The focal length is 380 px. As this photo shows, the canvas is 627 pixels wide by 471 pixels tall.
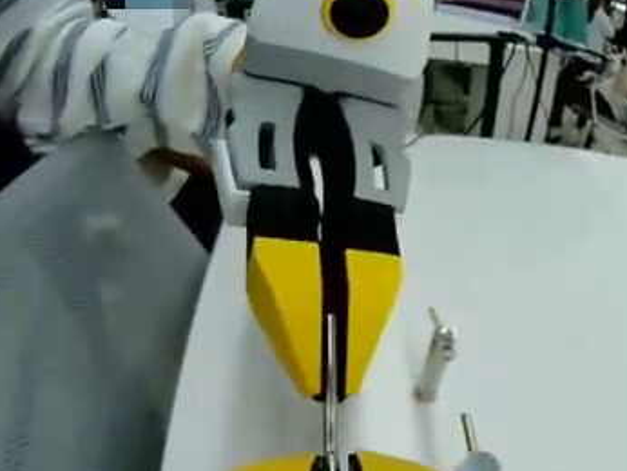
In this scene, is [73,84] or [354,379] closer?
[354,379]

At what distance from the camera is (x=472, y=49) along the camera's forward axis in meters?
1.779

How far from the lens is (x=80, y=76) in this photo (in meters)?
0.242

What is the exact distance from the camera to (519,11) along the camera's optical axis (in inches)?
20.01

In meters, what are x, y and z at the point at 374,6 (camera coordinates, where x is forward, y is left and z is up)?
(0.125, -0.022, 0.087)

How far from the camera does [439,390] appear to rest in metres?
0.228

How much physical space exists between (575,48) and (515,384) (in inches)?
72.59

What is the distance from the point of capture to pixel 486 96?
0.804 meters

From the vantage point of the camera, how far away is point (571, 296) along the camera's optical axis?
0.286 metres

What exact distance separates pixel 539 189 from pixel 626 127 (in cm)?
205.8

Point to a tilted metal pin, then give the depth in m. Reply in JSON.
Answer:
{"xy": [472, 470], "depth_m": 0.127}

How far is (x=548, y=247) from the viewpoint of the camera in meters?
0.342

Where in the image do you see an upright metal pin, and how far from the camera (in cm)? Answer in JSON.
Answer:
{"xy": [435, 355], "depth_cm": 19.5}

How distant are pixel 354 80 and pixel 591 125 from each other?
2.657m

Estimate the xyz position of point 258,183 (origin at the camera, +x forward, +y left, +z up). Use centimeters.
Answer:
(13.0, 1.9, 1.8)

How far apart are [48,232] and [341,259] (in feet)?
0.684

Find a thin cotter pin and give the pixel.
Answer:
(327, 419)

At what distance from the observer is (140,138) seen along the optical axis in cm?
29.7

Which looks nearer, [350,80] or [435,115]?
[350,80]

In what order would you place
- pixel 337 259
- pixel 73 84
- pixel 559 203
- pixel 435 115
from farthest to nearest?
pixel 435 115
pixel 559 203
pixel 73 84
pixel 337 259
